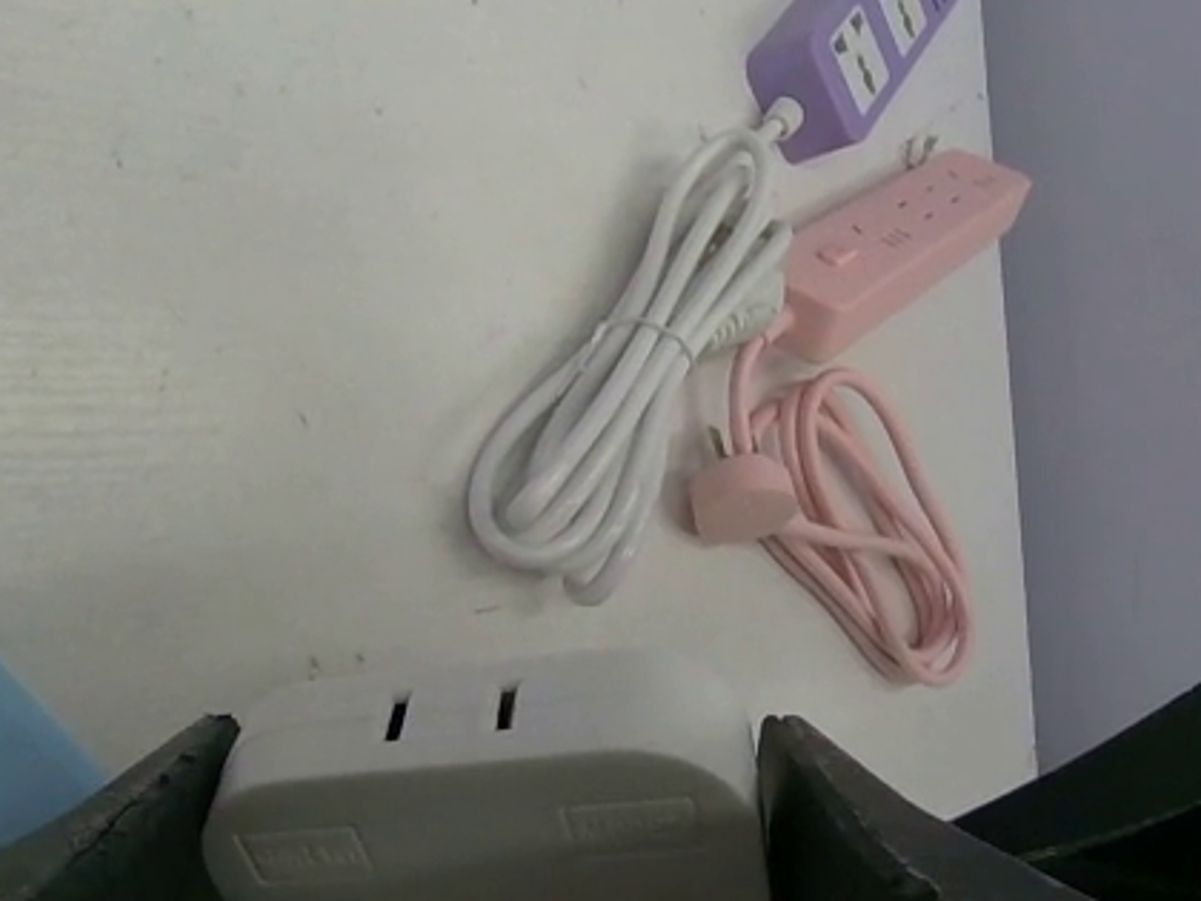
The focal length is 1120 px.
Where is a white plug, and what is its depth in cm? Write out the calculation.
Location: (504, 856)
Endpoints: (219, 886), (762, 830)
Size in pixels = sqrt((762 - 219)^2 + (886 - 830)^2) = 546 px
Real size ≈ 6.2 cm
Depth = focal length * real size / size in pixels = 1120 * 6.2 / 546 = 12.7 cm
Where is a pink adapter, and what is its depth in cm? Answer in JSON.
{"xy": [847, 278], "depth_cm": 41.2}
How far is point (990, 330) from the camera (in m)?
0.600
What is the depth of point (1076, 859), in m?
0.169
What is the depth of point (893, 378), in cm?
51.9
